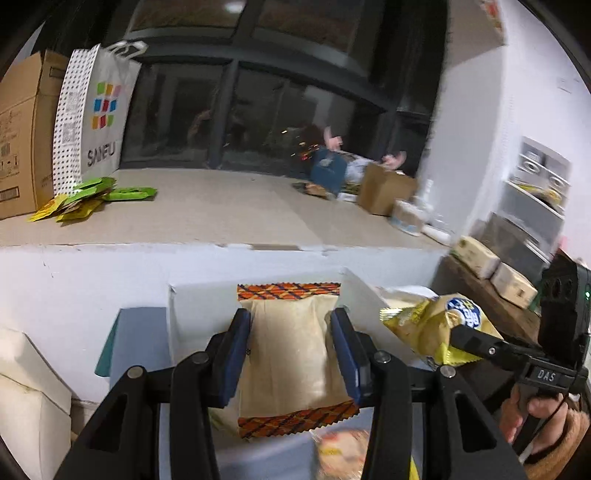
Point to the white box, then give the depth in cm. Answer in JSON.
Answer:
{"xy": [192, 314], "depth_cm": 28.7}

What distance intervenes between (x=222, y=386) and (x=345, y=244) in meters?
0.41

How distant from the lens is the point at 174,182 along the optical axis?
554mm

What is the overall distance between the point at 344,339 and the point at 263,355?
1.65 inches

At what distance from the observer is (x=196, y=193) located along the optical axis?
513 mm

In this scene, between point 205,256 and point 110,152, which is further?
point 110,152

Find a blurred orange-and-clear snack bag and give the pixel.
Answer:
[343, 454]

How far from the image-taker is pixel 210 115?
664mm

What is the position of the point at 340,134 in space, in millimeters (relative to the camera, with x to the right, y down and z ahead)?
(211, -525, 869)

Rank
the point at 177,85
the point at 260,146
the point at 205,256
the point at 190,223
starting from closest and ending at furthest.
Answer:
the point at 205,256 < the point at 190,223 < the point at 177,85 < the point at 260,146

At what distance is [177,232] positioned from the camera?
340 millimetres

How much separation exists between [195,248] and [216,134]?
58.0 cm

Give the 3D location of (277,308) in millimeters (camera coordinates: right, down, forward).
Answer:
(-7, 28, 116)

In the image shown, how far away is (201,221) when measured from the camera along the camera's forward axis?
392 millimetres

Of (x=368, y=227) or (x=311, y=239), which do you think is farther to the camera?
(x=368, y=227)

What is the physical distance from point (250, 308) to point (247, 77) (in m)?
0.86

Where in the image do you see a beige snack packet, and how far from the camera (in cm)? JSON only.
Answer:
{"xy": [291, 355], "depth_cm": 10.4}

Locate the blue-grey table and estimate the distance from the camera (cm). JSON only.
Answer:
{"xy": [136, 339], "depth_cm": 28.1}

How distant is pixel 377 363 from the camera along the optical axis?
0.08 m

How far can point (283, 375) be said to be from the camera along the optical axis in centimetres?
10.0

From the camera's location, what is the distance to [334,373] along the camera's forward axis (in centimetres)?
10.0
